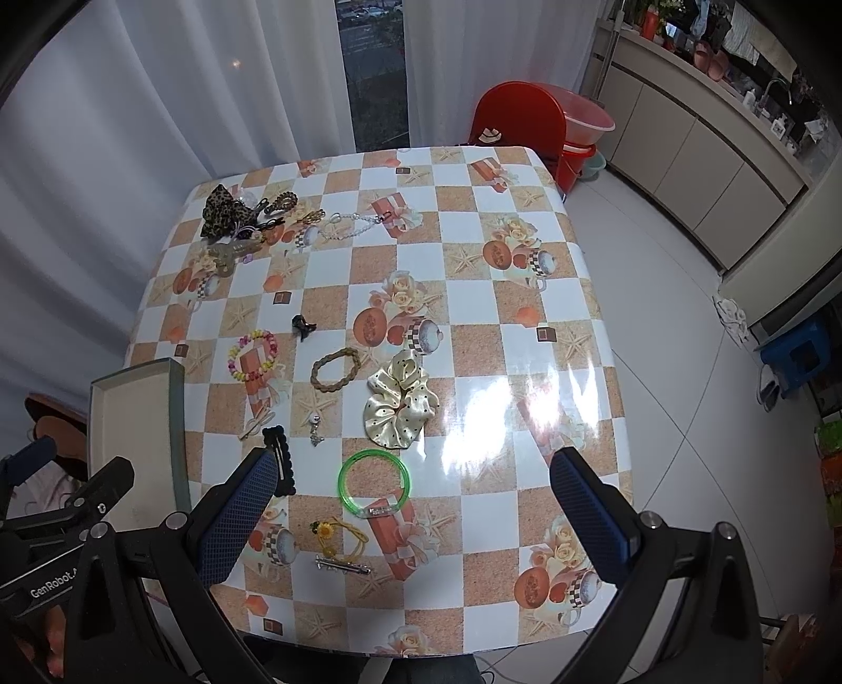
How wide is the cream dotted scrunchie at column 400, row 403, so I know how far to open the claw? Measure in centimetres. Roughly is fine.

9

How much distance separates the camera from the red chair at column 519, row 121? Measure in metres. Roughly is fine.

0.82

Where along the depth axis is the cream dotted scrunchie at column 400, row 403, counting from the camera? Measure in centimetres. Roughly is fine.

35

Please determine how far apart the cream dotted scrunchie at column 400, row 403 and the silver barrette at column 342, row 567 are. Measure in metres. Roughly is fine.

0.20

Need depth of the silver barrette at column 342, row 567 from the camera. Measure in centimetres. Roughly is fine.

29

